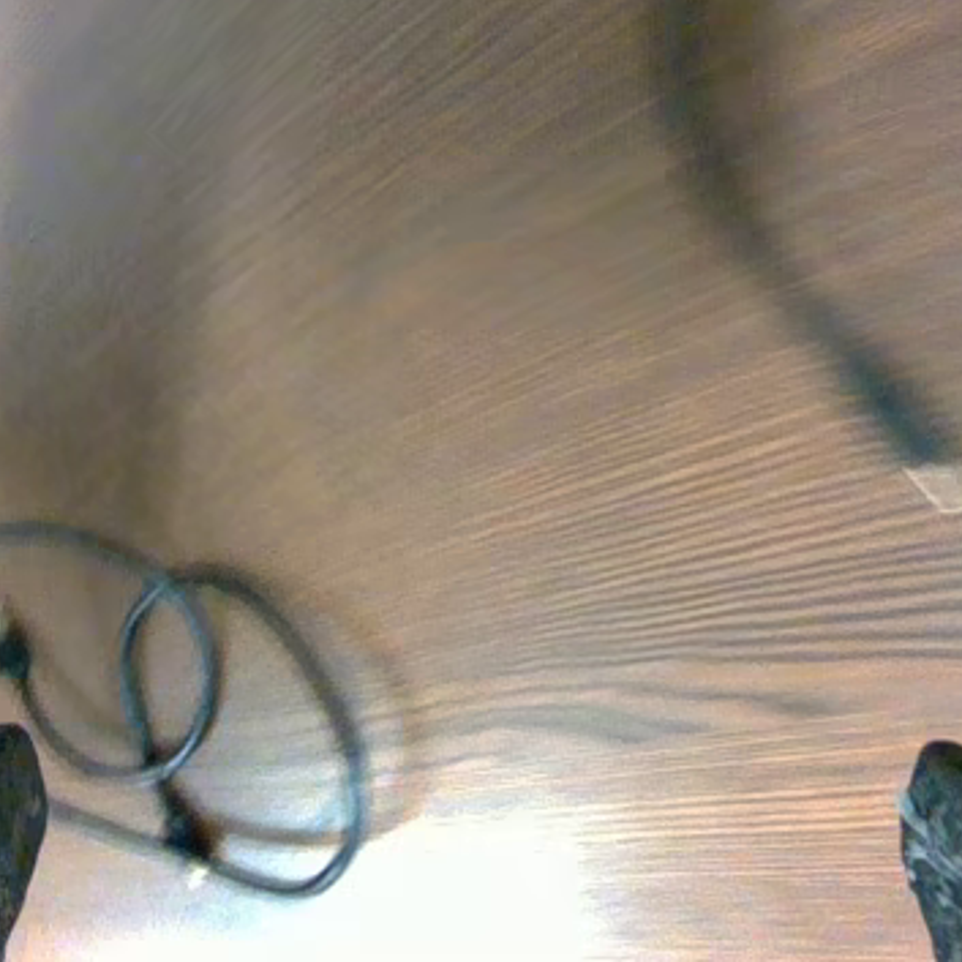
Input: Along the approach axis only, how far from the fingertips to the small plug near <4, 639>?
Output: 10.6 inches
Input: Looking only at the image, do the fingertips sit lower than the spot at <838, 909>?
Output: No
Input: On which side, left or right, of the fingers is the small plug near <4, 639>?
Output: Left
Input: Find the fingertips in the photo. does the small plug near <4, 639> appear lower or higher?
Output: Higher
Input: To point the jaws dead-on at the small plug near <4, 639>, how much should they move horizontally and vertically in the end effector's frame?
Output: Left 9.0 inches; down 6.9 inches
